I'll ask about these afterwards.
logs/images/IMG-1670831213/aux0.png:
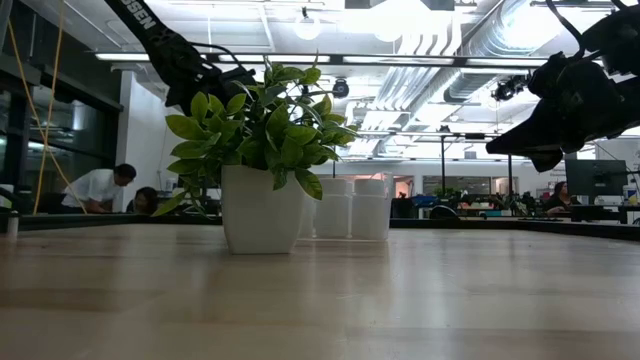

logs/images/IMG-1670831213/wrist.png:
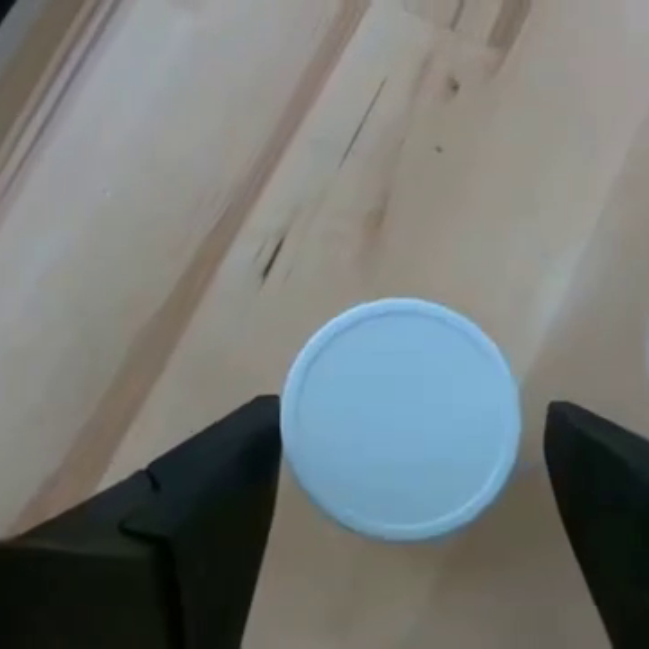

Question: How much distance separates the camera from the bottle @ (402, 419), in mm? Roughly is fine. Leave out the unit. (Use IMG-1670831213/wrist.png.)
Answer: 82

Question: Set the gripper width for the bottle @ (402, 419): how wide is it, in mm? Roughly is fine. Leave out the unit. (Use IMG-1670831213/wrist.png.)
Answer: 34

